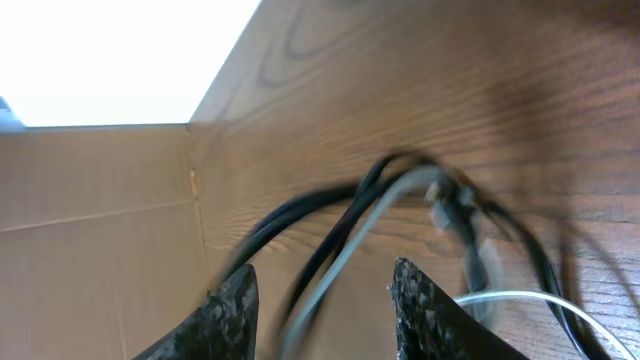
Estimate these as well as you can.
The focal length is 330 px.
Tell me how far it is between pixel (147, 101) and pixel (622, 196). Measure in inches. Return JSON.
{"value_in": 31.5}
At what distance from the camera does pixel (622, 196) appear? Measure in inches. Return JSON.
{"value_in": 6.0}
If you measured from the camera, would pixel (147, 101) or pixel (384, 92) be closer? Return JSON.
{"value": "pixel (384, 92)"}
Length of the straight line joining pixel (220, 160) and pixel (626, 150)? Measure in inches. Return JSON.
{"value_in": 24.9}
Taking depth into account, what's the distance between pixel (384, 92) and pixel (235, 80)? Measure in inches. Return JSON.
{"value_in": 14.1}
